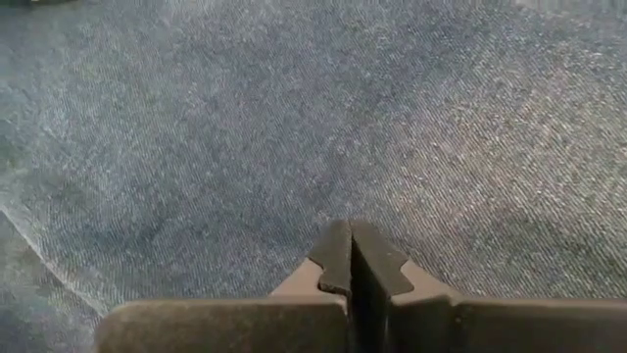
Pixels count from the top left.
Relative to the camera, the spot at 100,110 is deeper than the spot at 228,143 by 22 millimeters.
The direct distance between the spot at 499,277 and the spot at 228,143 works out to 116 millimeters.
With the spot at 499,277 set to zero depth, the spot at 288,226 sits at 22 millimeters.
